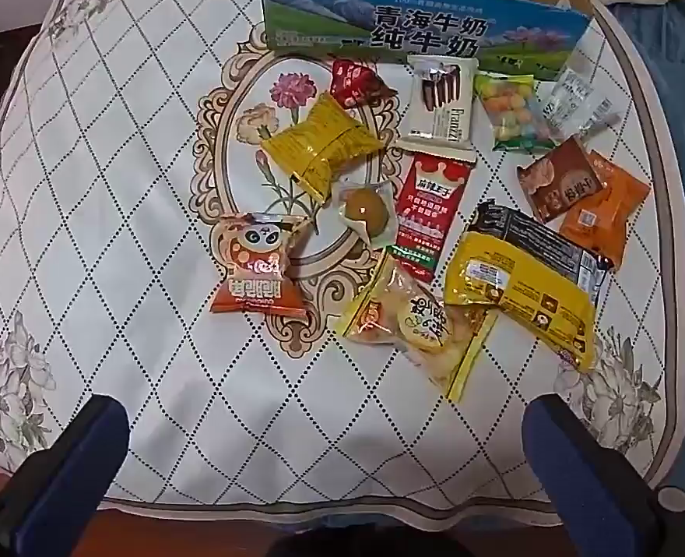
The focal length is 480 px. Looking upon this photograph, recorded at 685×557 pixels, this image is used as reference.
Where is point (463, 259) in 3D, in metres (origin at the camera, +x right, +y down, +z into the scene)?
(0.093, -0.014, 0.361)

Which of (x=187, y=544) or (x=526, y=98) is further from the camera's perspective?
(x=187, y=544)

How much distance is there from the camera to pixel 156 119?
396mm

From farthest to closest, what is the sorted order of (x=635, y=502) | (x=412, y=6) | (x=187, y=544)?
(x=187, y=544), (x=412, y=6), (x=635, y=502)

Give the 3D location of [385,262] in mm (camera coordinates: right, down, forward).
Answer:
(33, -12, 367)

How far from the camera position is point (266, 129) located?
1.273 feet

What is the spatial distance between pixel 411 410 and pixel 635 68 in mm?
447

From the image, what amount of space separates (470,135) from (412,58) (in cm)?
8.9

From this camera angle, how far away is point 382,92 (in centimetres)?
39.7

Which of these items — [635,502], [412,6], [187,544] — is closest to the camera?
[635,502]

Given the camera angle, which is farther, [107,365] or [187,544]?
[187,544]

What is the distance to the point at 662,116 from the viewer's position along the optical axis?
0.418 metres

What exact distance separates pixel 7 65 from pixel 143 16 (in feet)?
4.943

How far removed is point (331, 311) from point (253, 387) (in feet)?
0.270

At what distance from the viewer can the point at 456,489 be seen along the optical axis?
357 millimetres

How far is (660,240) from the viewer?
1.308ft

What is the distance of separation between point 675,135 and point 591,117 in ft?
0.463

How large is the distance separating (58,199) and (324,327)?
0.858 feet

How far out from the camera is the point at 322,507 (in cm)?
36.0

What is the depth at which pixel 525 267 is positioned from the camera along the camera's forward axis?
360 mm

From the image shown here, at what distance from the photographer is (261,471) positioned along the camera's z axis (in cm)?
34.6

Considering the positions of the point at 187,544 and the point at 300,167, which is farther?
the point at 187,544

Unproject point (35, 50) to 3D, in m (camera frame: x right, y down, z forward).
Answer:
(-0.355, -0.262, 0.426)
